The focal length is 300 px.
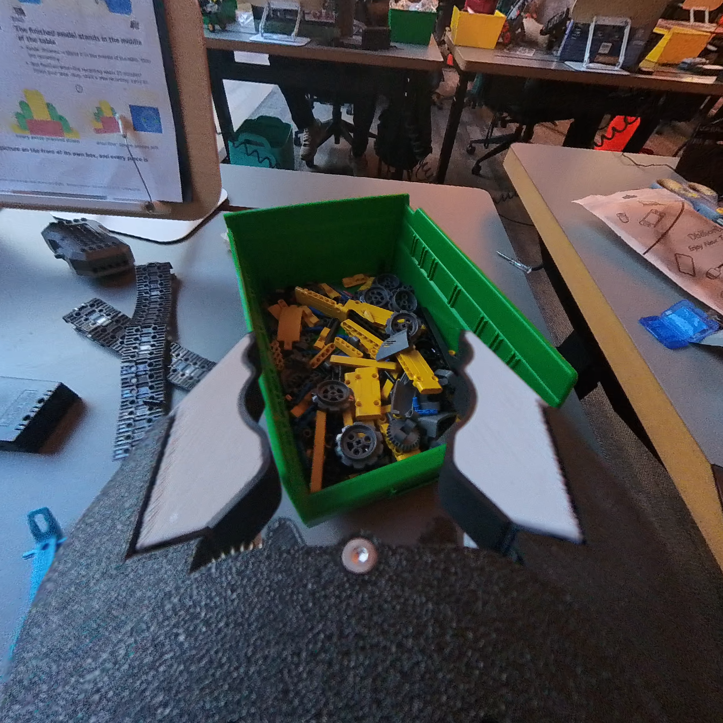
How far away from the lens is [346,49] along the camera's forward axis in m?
1.217

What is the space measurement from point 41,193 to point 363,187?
46.8cm

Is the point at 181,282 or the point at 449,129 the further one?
the point at 449,129

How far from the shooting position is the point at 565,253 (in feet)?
1.200

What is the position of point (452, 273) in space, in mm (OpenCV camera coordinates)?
(93, -91, 311)

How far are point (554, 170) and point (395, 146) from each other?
164.6 centimetres

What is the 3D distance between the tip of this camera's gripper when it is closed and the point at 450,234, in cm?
43.6

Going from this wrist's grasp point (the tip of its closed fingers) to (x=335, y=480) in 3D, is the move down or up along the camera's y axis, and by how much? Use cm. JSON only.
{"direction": "down", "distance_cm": 11.0}

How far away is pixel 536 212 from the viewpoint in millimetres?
439

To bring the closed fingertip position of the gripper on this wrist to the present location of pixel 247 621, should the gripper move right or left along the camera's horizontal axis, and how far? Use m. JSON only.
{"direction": "left", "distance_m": 0.016}

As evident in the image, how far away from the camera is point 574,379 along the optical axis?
0.696 feet

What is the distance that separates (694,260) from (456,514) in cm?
43.6

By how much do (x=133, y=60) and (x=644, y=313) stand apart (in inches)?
22.77

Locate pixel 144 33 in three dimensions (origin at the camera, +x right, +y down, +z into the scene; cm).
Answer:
(-22.2, -33.4, 30.9)

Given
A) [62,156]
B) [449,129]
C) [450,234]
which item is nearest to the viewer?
[62,156]

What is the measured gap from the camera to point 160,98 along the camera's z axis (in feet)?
1.092

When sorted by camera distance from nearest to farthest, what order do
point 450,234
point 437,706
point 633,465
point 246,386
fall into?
point 437,706, point 246,386, point 450,234, point 633,465

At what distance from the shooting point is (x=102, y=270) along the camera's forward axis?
369 millimetres

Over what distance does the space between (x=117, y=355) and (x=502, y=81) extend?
1808 millimetres

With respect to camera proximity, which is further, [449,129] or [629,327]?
[449,129]

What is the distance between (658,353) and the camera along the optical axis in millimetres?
262

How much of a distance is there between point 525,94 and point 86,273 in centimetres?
181.5

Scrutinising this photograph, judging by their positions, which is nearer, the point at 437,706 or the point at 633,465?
the point at 437,706

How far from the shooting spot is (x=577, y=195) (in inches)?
17.31

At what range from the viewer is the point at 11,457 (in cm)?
25.4

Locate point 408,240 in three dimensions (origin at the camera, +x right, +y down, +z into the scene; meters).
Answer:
(0.057, -0.149, 0.373)

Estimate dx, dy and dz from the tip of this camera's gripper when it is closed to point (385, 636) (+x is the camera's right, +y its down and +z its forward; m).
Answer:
(0.004, 0.053, -0.110)
